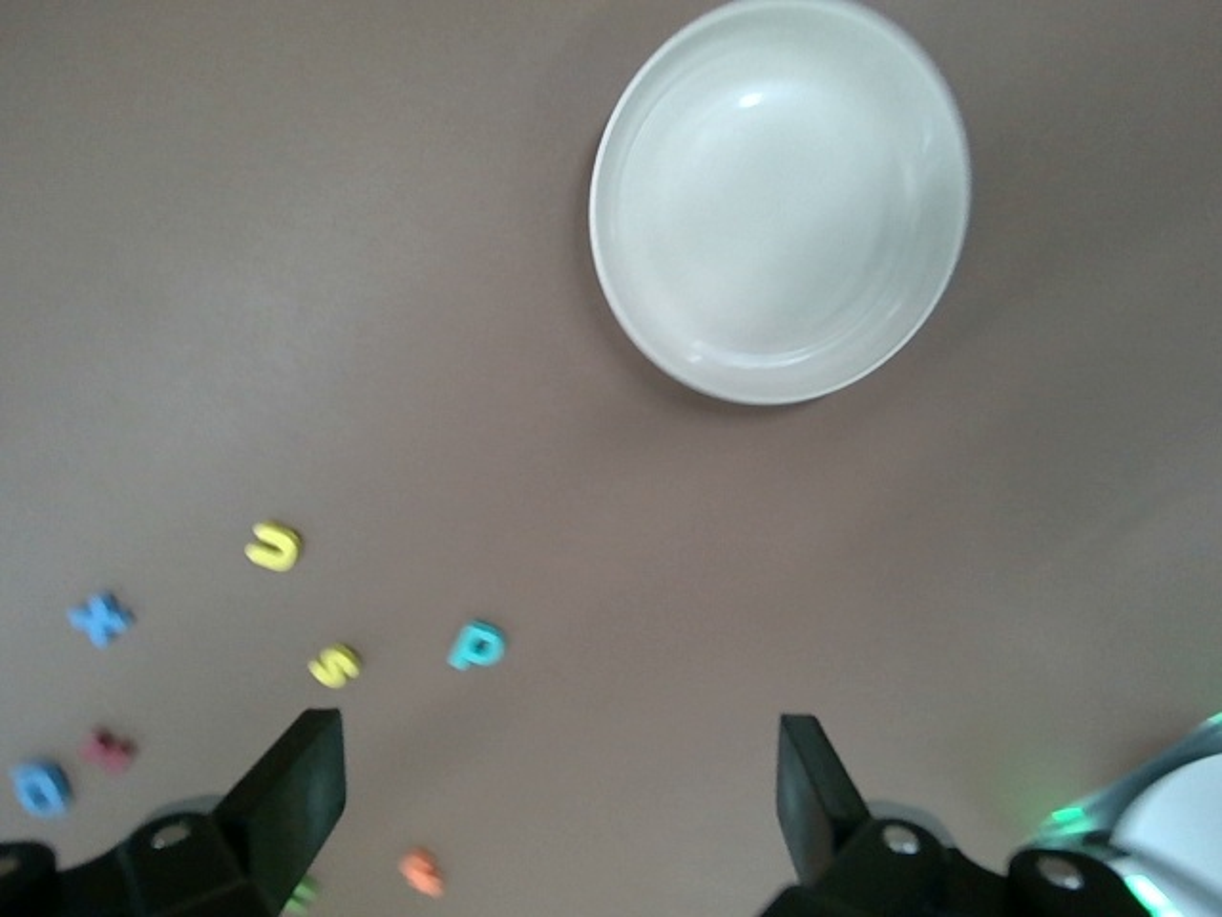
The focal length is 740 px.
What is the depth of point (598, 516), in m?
0.44
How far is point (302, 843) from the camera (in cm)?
13.1
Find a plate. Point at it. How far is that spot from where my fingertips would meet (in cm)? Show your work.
Where the fingertips would meet: pixel (567, 730), depth ~ 16.4 cm
Plate: pixel (783, 182), depth ~ 39.2 cm
Forward = object depth - fingertip depth = 39.2 - 16.4 = 22.8 cm
Right of the fingertips ~ 10.0 cm
Down from the fingertips ~ -20.8 cm
Total distance = sqrt(forward**2 + right**2 + down**2) = sqrt(22.8**2 + 10.0**2 + (-20.8)**2) = 32.4 cm
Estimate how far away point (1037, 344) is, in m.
0.44
